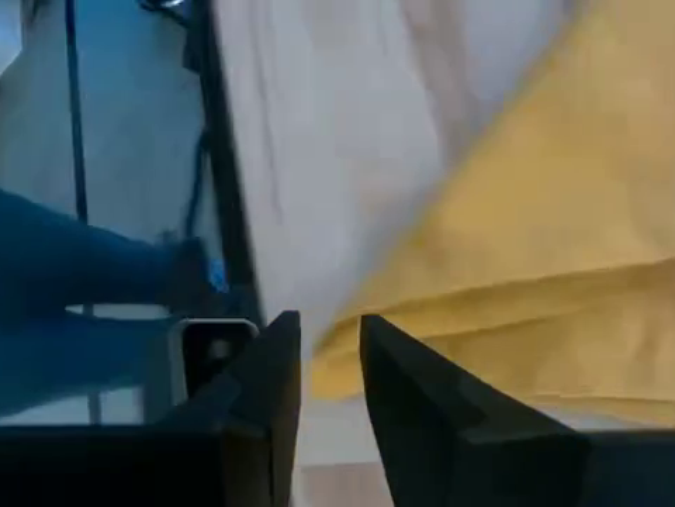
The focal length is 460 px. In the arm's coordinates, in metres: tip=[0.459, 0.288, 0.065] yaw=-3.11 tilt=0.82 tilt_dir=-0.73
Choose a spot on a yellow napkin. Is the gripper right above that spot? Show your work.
Yellow napkin: pixel (560, 276)
Spot straight below the gripper: (433, 332)
Offset right in the picture ~ 0.041 m
Offset up in the picture ~ 0.017 m
Picture right, in the arm's axes = (cos(yaw), sin(yaw)) = (cos(-3.11), sin(-3.11)) = (-1.000, -0.032)
Picture up, in the arm's axes = (-sin(yaw), cos(yaw)) = (0.032, -1.000)
Move = offset right * picture right + offset up * picture up = 0.041 * (-1.000, -0.032) + 0.017 * (0.032, -1.000) = (-0.040, -0.018) m
Target = tip + move = (0.459, 0.288) + (-0.040, -0.018) = (0.419, 0.270) m
Distance to move = sqrt((-0.040)**2 + (-0.018)**2) = 0.044 m
Lined up (within 0.02 m)? 0.044 >= 0.02, so no
